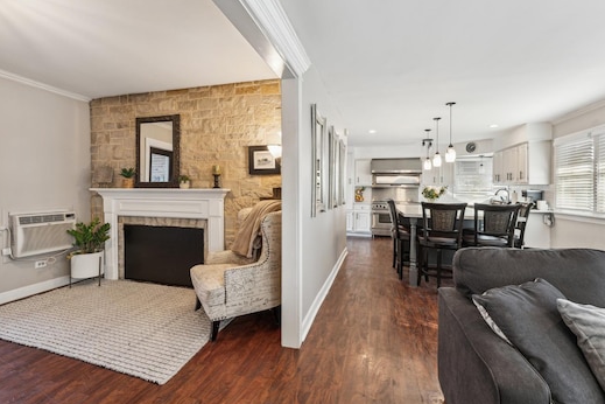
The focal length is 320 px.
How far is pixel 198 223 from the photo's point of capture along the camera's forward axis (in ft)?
12.6

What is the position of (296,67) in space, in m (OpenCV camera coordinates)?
(-0.05, -1.01, 2.40)

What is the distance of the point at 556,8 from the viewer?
2.19 meters

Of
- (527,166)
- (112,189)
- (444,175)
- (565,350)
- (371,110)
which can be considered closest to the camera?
(565,350)

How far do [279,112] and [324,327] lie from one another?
7.63ft

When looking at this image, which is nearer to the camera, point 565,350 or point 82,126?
point 565,350

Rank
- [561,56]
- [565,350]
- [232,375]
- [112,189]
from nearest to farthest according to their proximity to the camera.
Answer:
[565,350] < [232,375] < [561,56] < [112,189]

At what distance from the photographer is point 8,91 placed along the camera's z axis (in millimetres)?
3290

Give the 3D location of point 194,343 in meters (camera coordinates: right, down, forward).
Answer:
(-0.88, 1.14, 2.45)

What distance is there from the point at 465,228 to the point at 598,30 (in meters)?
2.58

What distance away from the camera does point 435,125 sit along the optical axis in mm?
5890

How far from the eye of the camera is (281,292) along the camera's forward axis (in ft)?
8.84

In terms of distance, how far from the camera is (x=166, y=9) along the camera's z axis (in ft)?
7.09

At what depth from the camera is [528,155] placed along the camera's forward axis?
578 cm

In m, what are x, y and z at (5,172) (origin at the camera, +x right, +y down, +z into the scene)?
(-3.29, -0.33, 3.24)

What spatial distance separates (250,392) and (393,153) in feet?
24.9

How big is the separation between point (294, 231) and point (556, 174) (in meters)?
5.39

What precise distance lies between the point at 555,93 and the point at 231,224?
13.9 feet

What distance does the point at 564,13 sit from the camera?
2.25 m

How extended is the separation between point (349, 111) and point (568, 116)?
11.2 feet

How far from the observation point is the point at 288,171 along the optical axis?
8.14 feet

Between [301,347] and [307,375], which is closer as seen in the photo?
[307,375]

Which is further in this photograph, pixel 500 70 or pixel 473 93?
pixel 473 93
